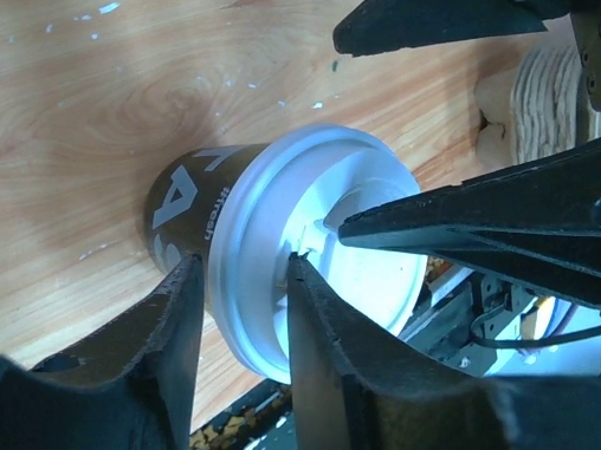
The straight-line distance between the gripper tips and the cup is 1.8 centimetres.
